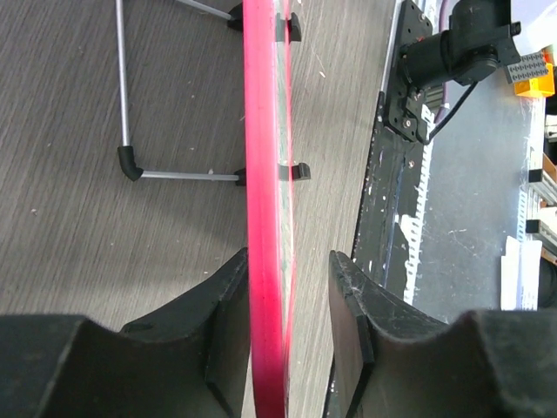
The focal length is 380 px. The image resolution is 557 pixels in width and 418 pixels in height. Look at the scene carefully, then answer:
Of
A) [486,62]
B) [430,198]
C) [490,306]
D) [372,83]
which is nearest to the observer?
[486,62]

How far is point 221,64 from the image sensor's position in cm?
34.1

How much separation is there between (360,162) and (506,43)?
0.648 feet

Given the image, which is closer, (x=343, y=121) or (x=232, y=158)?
(x=232, y=158)

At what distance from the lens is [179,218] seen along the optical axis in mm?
310

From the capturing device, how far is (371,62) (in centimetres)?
47.5

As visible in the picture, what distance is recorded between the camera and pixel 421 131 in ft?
1.710

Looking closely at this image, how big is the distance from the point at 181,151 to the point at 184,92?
50mm

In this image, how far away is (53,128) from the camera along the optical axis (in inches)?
10.24

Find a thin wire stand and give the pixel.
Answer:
(124, 104)

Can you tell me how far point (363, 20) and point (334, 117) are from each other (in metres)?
0.147

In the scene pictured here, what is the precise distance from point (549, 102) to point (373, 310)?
3.754 m

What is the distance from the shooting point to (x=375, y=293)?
0.317 feet

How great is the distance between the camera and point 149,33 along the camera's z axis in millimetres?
303

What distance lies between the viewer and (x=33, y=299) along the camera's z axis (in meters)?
0.247

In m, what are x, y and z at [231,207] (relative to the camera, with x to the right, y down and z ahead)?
(-0.042, -0.001, 0.339)

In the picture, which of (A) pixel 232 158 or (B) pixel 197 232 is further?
(A) pixel 232 158

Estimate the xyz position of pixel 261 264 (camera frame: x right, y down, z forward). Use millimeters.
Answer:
(-3, 11, 78)
